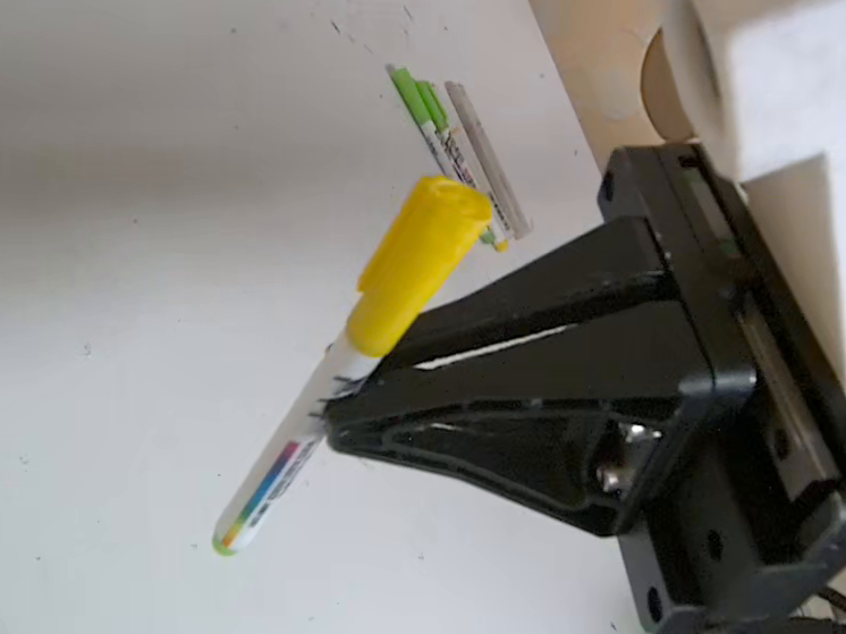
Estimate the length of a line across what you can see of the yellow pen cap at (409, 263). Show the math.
Actual size ≈ 3.8 cm
Edges: (353, 342), (465, 186)
Size in pixels = √((465 − 353)² + (342 − 186)²) = 192 px
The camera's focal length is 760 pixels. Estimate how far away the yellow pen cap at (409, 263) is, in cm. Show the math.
Distance = focal length × actual size / size in pixels = 760 × 3.8 / 192 = 15.0 cm
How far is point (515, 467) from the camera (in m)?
0.182
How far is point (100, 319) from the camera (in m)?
0.355
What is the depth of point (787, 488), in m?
0.149
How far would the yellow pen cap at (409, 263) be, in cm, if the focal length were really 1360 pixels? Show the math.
Distance = focal length × actual size / size in pixels = 1360 × 3.8 / 192 = 26.9 cm
